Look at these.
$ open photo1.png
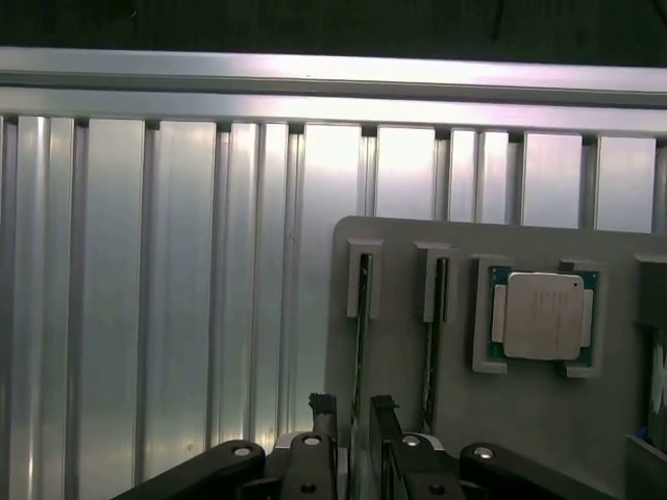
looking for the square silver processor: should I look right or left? right
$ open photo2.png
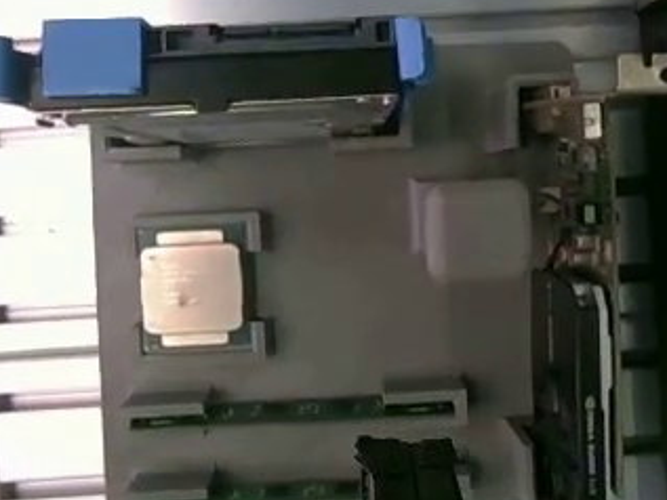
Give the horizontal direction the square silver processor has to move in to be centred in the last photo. right
